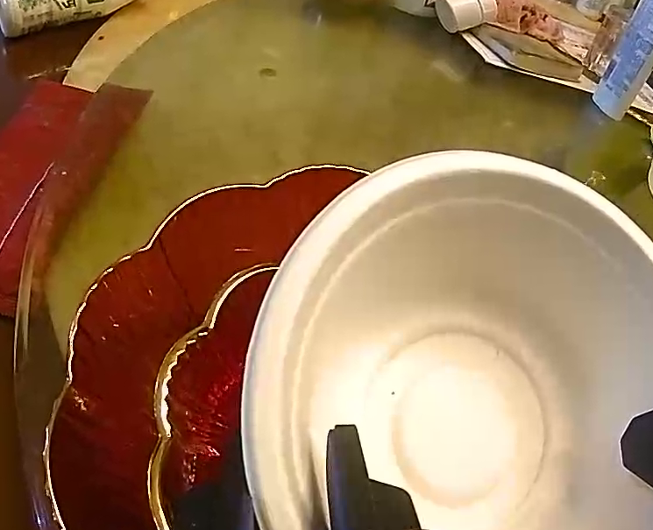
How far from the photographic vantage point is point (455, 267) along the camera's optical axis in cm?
15.0

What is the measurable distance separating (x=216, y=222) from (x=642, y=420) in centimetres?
14.8

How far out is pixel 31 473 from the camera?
0.166 m

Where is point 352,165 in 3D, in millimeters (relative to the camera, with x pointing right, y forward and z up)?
(17, 339, 63)

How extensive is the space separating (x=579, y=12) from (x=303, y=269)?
0.974 m

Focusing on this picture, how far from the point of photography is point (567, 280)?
0.150 m

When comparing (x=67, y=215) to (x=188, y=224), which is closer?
(x=188, y=224)

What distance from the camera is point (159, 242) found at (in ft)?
0.541

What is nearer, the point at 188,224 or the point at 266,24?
the point at 188,224

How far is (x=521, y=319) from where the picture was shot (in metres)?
0.158

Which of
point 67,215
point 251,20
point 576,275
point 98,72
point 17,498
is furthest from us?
point 251,20

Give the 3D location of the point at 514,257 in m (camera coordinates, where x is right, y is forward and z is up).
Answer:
(0.054, 0.150, 0.003)

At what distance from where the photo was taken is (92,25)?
40.6 cm

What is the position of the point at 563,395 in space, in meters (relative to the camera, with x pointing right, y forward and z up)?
(0.075, 0.155, -0.040)

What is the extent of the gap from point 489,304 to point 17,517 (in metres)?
0.187

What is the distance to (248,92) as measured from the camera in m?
0.359

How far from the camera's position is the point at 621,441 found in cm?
13.4

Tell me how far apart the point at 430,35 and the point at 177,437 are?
0.465 meters

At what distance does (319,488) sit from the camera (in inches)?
4.00

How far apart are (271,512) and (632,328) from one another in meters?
0.117

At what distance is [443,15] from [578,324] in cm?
41.4

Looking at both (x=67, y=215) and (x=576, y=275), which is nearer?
(x=576, y=275)

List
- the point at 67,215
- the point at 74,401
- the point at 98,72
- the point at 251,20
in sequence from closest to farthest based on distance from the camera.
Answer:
the point at 74,401 < the point at 67,215 < the point at 98,72 < the point at 251,20
